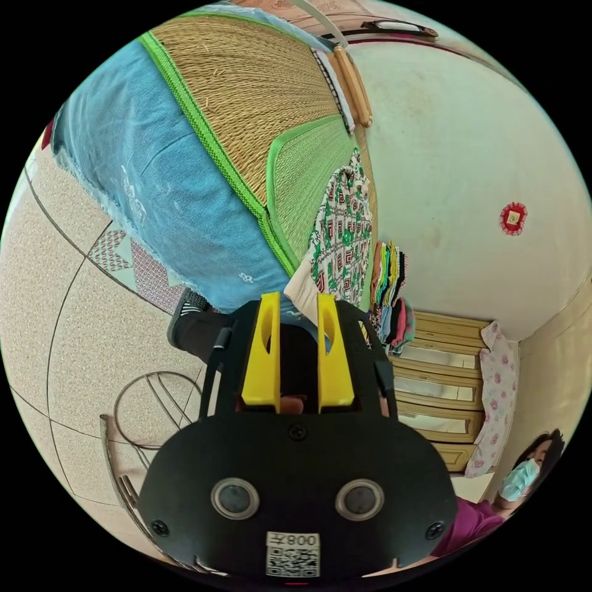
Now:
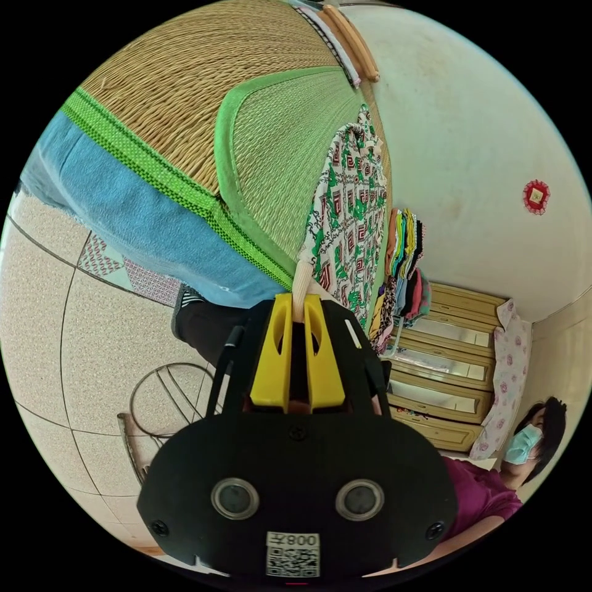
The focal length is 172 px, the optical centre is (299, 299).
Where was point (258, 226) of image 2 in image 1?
[282, 232]
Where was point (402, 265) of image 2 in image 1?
[386, 293]
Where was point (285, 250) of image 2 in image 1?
[295, 253]
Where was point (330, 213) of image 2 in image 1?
[325, 235]
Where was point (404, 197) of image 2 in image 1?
[388, 231]
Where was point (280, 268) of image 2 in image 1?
[291, 265]
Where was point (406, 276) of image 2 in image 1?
[391, 304]
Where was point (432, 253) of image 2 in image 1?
[414, 283]
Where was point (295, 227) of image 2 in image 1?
[302, 239]
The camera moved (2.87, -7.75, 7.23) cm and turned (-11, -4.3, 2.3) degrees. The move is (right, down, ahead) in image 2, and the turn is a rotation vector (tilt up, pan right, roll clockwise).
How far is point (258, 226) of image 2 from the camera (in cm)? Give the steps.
Same point in image 1: (282, 232)
Lens distortion: small
With the camera's turn undone = (282, 232) rotated by (11, 4.3, -2.3) degrees = (290, 191)
Parallax in y = 191 - 226 = -35 px
Pixels from centre = 191 - 299 = -108 px
Depth = (focal length × move down - pixels from centre × move ahead) / parallax = (172 × (-7.75) - (-108) × 7.23) / (-35) = (-1333 - (-780.84)) / (-35) = -552.16 / (-35) = 15.8 cm
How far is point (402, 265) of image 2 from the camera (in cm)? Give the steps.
Same point in image 1: (386, 293)
Lens distortion: too large to triangulate
Depth by eye ≈ 127.0 cm
